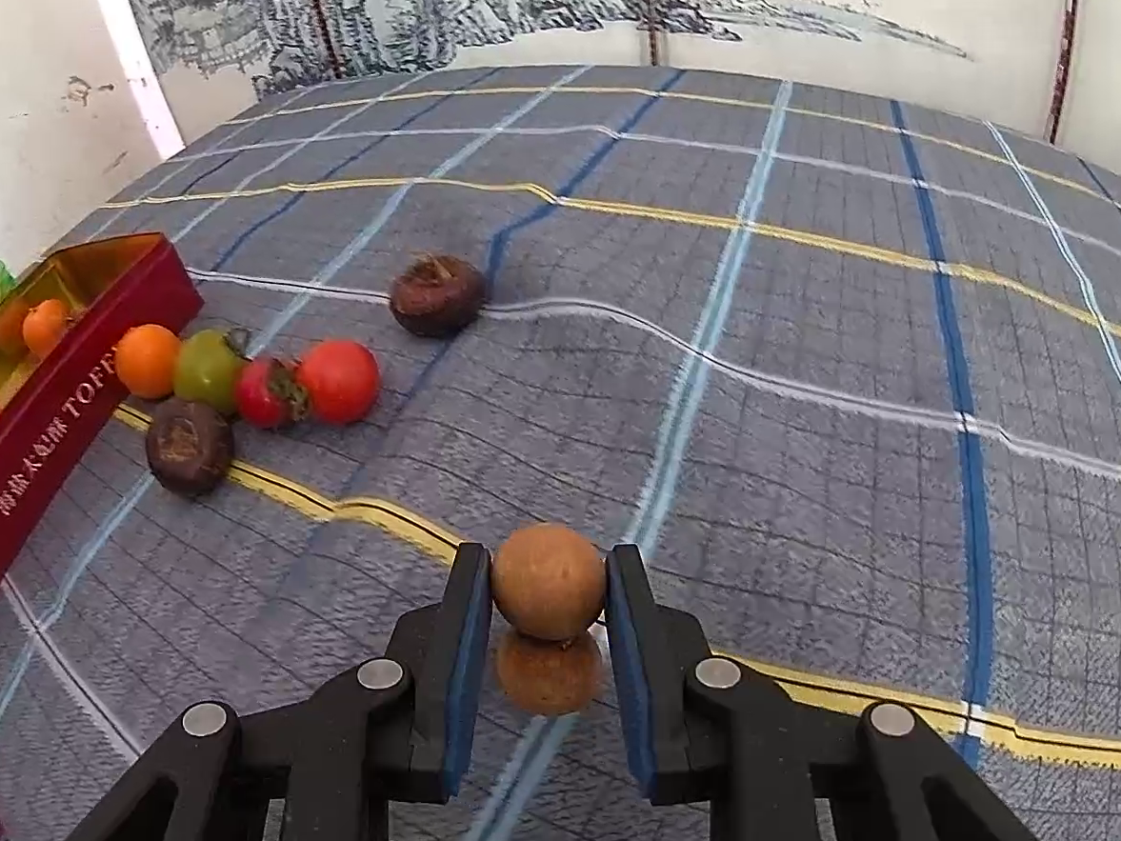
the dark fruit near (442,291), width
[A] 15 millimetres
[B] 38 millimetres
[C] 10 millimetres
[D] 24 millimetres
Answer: [B] 38 millimetres
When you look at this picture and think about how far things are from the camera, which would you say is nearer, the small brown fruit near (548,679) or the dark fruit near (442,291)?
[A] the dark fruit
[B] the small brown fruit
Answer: [B] the small brown fruit
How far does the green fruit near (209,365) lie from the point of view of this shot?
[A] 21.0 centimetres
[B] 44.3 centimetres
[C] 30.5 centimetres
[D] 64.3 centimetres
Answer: [A] 21.0 centimetres
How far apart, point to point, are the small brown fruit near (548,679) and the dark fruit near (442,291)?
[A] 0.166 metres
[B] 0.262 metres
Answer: [A] 0.166 metres
